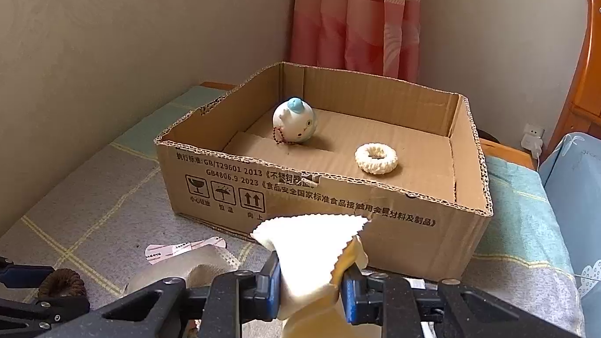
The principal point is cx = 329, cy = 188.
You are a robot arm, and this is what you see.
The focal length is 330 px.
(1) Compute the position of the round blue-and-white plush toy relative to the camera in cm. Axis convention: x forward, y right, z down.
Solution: (32.7, -1.8, -6.5)
